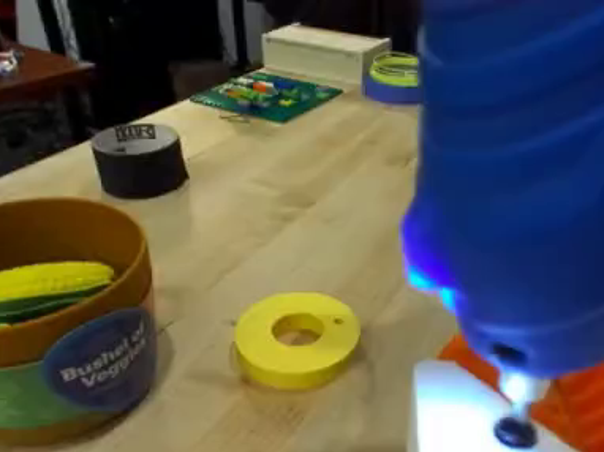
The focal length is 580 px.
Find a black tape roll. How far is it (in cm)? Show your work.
Position in the image: (136, 149)
Endpoints: (99, 170), (180, 151)
Apparent span = √((180 − 99)² + (170 − 151)²) = 83 px
Physical span ≈ 8.1 cm
Depth = focal length × physical span / apparent span = 580 × 8.1 / 83 = 56.6 cm
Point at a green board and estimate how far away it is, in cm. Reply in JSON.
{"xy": [302, 95], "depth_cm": 84.8}
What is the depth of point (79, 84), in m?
1.29
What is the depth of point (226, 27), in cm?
225.1
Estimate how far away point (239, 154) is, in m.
0.69
